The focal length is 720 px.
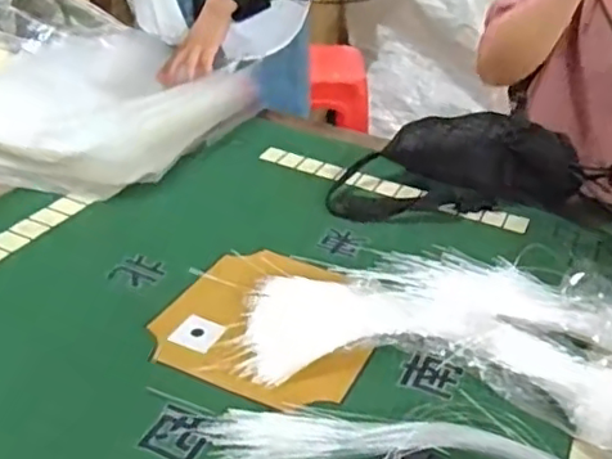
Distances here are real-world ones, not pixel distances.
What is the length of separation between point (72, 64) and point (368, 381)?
2.832ft

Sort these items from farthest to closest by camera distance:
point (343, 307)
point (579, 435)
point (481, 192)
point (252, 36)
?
point (252, 36) → point (481, 192) → point (343, 307) → point (579, 435)

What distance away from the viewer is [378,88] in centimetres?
256.9

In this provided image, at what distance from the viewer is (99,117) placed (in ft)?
3.180

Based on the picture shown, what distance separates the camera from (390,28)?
2.551m

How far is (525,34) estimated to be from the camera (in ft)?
3.539

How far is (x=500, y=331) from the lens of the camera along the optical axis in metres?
0.715

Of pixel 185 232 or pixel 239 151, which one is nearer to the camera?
pixel 185 232

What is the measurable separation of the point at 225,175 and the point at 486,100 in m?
1.722

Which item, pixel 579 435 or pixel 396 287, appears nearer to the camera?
pixel 579 435

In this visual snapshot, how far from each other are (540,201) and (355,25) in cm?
173.3

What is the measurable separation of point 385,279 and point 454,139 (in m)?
0.334

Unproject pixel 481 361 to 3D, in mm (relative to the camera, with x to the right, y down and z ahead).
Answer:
(170, 128, 691)

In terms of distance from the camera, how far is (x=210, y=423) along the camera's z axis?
25.01 inches

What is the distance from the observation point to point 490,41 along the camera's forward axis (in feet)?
3.674

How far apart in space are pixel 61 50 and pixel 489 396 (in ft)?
3.192

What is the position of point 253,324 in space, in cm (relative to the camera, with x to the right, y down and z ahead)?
(-5.1, 9.5, 73.2)

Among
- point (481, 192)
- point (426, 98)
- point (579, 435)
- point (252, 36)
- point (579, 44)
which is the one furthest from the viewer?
point (426, 98)

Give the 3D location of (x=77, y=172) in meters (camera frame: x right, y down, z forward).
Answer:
(-0.295, -0.074, 0.957)

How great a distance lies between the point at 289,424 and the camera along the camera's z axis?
0.626 meters

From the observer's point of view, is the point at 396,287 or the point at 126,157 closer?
the point at 396,287

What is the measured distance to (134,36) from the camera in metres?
1.316

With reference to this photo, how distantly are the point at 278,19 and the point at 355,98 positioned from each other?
0.658 metres
